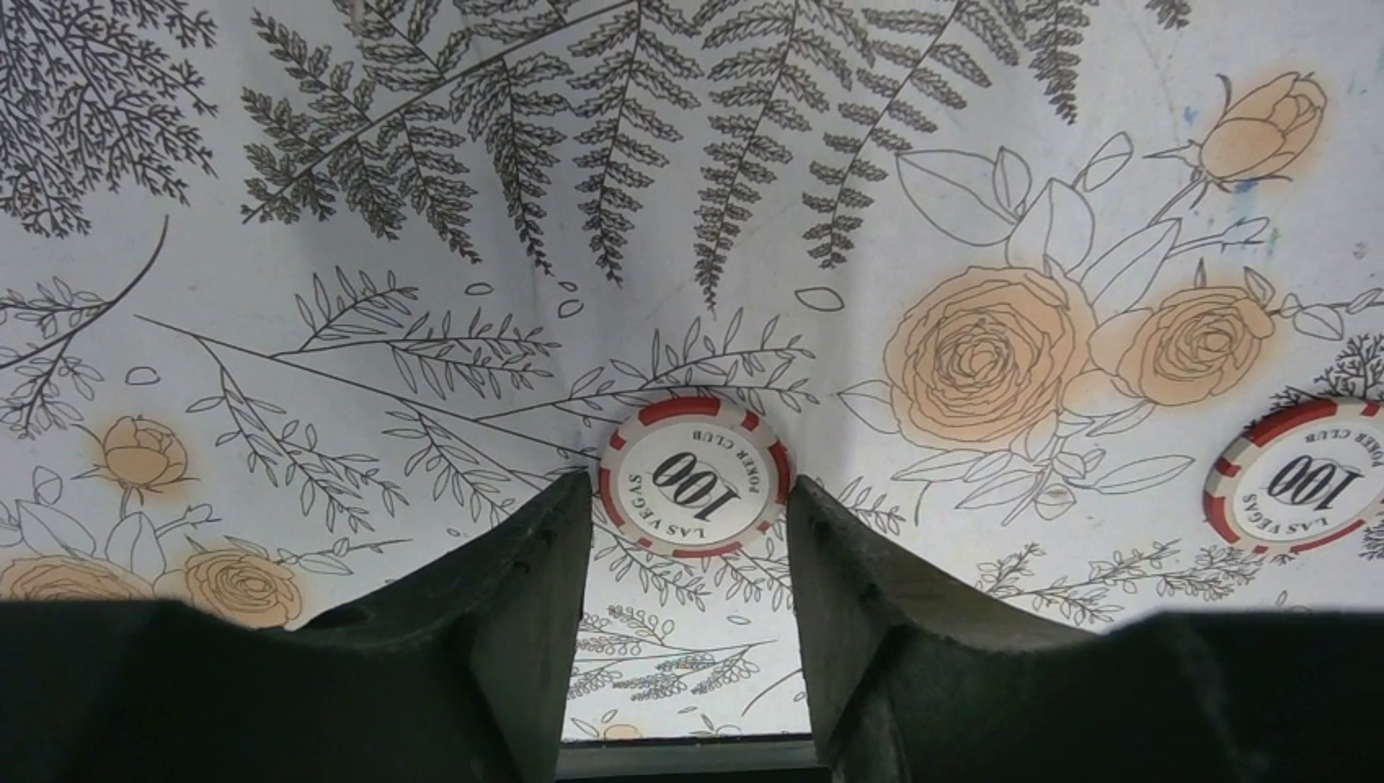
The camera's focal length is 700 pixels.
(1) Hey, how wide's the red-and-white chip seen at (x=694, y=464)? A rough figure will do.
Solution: Probably around 4 centimetres.
